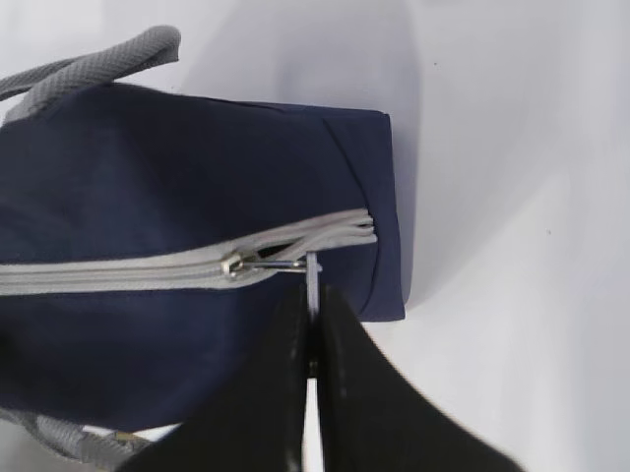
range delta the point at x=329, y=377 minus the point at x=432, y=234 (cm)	-21.9
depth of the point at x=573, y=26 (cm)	26.5
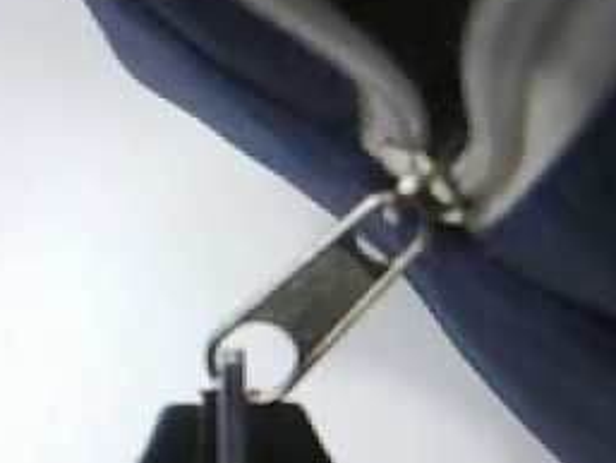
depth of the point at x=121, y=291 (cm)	22.4
